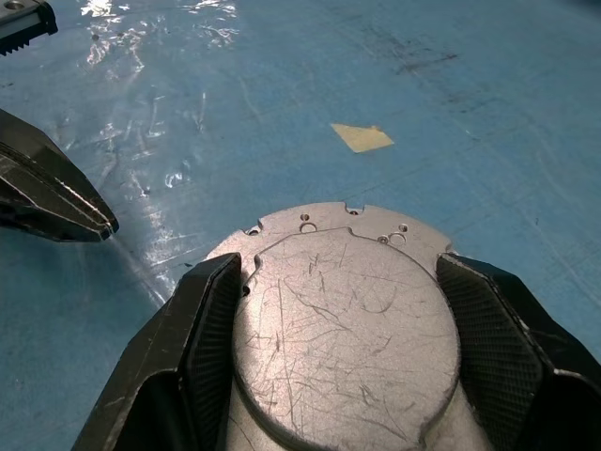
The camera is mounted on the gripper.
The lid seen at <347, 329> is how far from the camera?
Looks like 8.6 cm.
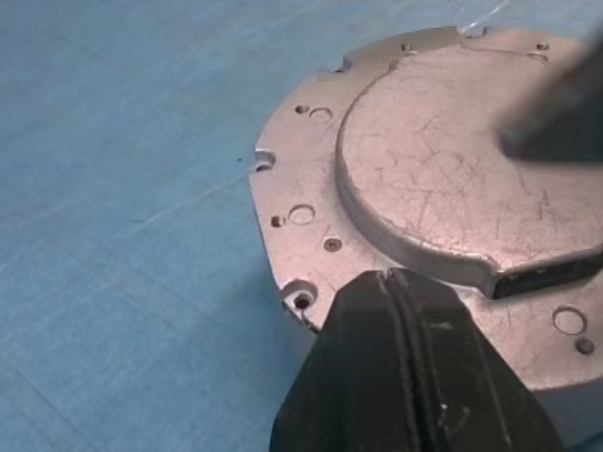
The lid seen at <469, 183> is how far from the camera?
Looks like 11.2 cm.
